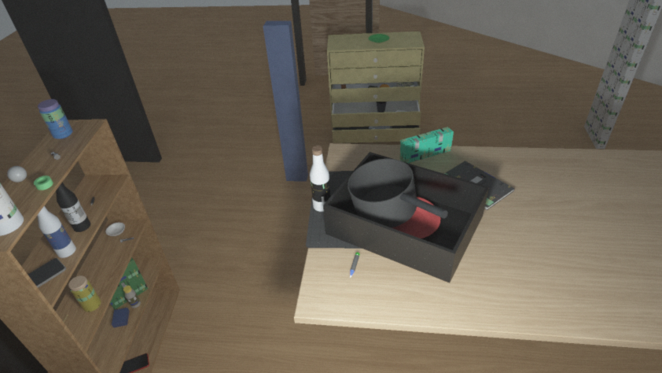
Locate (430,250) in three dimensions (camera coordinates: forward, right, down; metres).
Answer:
(1.229, 0.266, 0.171)

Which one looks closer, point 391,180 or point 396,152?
point 391,180

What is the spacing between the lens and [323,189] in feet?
4.77

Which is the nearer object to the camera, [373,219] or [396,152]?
[373,219]

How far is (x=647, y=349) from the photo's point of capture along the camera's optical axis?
6.611ft

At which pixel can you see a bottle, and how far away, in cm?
(319, 179), 142.7 cm

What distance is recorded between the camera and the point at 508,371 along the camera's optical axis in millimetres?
1975

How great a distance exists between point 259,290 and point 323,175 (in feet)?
3.80

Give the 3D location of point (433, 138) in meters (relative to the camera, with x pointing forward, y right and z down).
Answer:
(1.660, 0.369, -0.171)

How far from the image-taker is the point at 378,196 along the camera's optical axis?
1.51 meters

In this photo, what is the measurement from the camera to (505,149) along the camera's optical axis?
172.1cm

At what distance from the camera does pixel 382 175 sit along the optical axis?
150.8cm

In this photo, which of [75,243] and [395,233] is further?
[75,243]

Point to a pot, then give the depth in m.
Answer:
(385,186), 1.533 m

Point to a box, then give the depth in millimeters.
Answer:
[426, 145], 1666 millimeters

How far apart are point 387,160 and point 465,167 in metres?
0.34

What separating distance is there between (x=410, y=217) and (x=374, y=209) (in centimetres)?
12.8

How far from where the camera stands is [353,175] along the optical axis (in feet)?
4.76

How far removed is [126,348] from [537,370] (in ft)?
5.64

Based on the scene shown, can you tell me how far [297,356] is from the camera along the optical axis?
2077 millimetres
